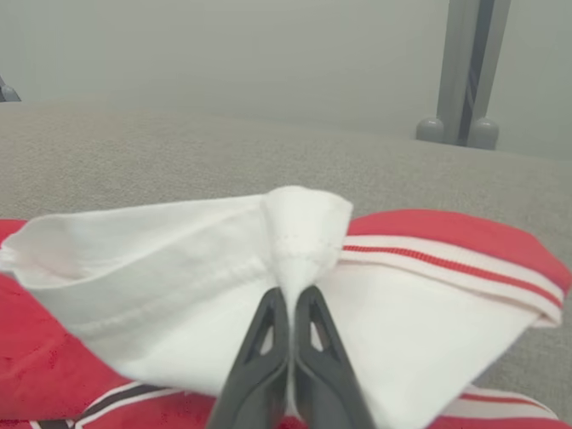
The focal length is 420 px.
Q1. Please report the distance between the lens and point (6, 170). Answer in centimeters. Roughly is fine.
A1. 39

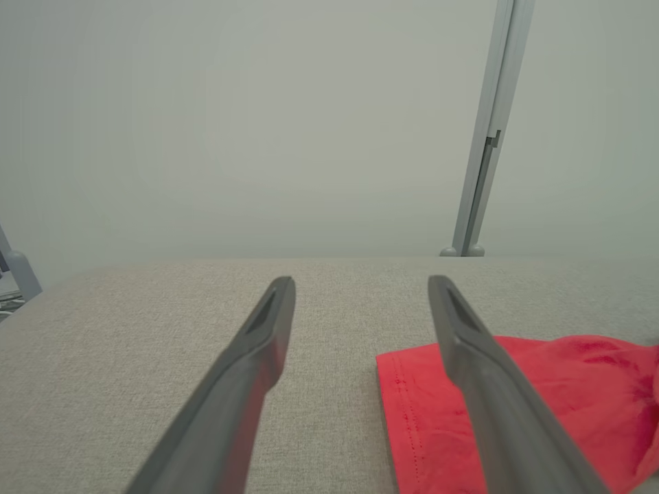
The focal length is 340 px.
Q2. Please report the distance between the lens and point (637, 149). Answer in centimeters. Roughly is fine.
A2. 66

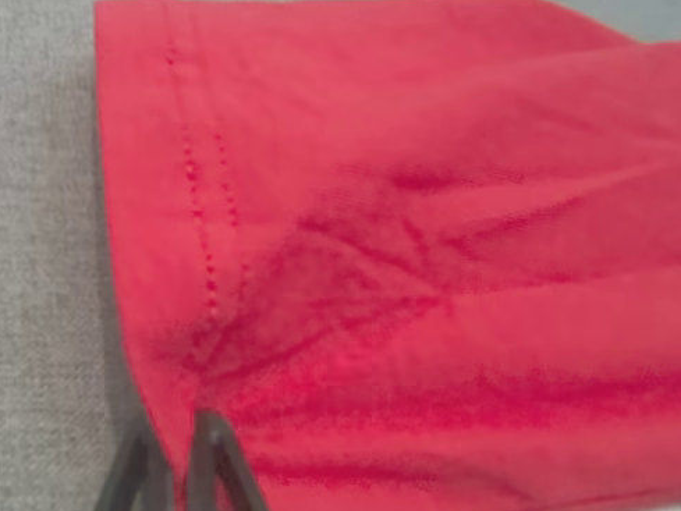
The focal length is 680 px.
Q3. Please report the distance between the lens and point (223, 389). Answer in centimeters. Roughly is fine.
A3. 10

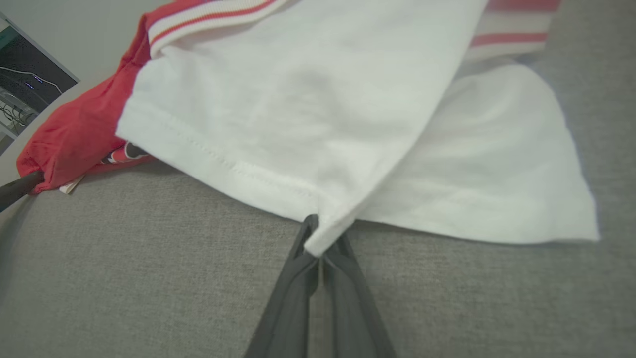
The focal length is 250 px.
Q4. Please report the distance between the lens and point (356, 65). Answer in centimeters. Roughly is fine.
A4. 9

